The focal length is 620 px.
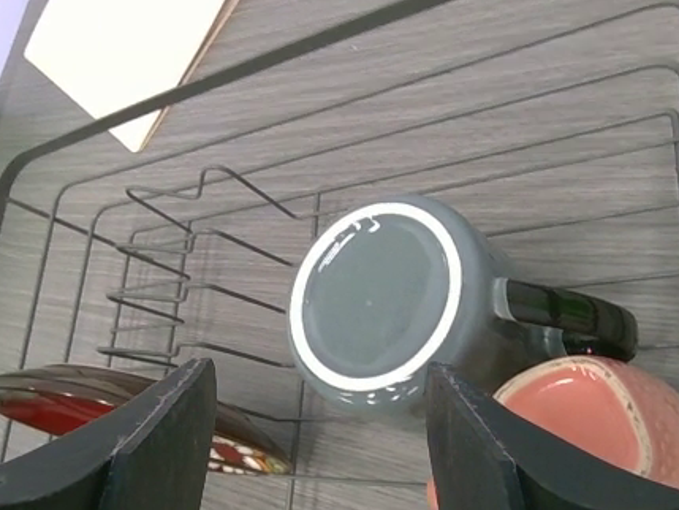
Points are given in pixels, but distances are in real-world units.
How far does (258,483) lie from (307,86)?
26.8cm

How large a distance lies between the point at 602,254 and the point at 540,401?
14.2cm

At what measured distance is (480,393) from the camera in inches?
4.64

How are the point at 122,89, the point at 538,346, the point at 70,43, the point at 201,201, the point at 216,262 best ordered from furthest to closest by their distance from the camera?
the point at 70,43 > the point at 122,89 > the point at 201,201 > the point at 216,262 > the point at 538,346

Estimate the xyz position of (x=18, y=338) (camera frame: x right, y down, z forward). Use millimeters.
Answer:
(-284, 73, 536)

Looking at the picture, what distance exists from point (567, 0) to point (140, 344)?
1.160 feet

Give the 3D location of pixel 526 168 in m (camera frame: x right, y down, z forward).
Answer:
(0.097, -0.044, 0.327)

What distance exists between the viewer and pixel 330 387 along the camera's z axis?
8.61 inches

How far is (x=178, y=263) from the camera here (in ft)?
1.491

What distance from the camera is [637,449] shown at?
158mm

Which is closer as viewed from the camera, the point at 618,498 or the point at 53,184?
the point at 618,498

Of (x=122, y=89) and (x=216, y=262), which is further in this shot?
(x=122, y=89)

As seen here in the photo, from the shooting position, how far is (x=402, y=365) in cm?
20.6

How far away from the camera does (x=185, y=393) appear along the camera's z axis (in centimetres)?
11.8

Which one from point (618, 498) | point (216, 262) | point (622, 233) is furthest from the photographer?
point (216, 262)

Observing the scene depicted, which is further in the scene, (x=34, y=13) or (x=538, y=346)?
(x=34, y=13)

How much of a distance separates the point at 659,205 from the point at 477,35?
6.49 inches

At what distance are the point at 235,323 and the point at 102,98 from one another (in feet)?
1.001

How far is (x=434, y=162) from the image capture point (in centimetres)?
36.1

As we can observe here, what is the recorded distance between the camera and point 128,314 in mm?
465

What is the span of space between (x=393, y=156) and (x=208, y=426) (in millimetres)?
269

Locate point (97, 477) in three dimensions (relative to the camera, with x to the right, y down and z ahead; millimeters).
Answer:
(-30, 28, 75)

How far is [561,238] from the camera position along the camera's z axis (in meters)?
0.307
